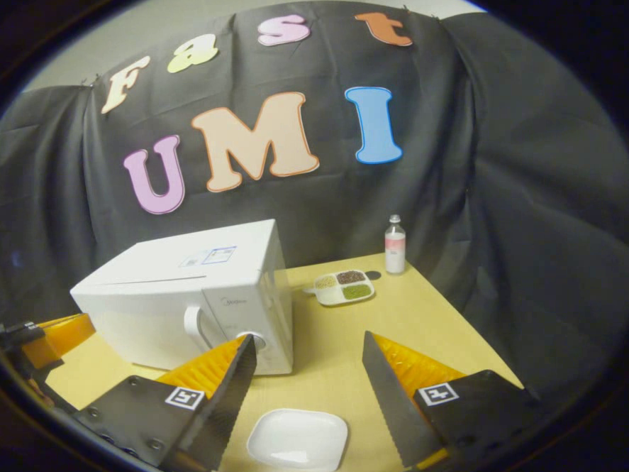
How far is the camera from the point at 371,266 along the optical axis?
67.1cm

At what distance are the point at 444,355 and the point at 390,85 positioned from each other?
834 millimetres

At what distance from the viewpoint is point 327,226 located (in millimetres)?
703

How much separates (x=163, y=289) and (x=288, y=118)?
592 mm

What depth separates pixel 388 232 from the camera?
58.2 centimetres

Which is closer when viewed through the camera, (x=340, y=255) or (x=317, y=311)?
(x=317, y=311)

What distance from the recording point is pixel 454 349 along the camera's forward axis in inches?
11.87

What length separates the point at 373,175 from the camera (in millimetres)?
655

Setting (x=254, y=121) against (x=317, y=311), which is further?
(x=254, y=121)

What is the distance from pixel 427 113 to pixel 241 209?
0.714 m

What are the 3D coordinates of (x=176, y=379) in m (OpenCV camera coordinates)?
(-0.065, 0.077, 0.070)

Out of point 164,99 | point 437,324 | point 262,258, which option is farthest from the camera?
point 164,99

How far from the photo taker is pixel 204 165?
60.9 cm

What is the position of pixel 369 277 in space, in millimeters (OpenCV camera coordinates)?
(157, 133, 609)

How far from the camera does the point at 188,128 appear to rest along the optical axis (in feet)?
1.838

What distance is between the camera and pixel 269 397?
0.279 m

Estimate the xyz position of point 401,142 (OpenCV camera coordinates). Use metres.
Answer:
(0.276, -0.338, 0.620)

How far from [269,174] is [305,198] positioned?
0.448ft

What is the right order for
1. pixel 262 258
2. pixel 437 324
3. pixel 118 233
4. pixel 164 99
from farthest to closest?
pixel 118 233
pixel 164 99
pixel 437 324
pixel 262 258

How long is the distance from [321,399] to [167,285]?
30.8cm

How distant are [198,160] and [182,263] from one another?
460mm

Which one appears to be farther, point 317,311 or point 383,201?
point 383,201

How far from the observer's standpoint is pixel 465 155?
0.613 m
